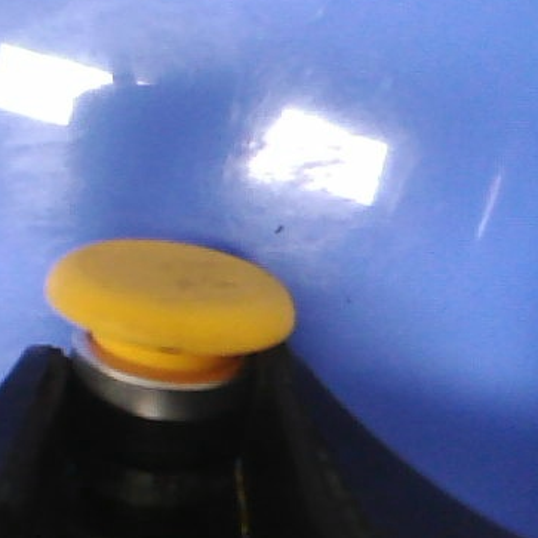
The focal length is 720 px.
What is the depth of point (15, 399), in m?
0.106
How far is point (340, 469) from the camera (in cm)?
8.4
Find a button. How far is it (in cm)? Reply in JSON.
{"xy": [169, 314], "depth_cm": 10.8}
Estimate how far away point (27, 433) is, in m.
0.094
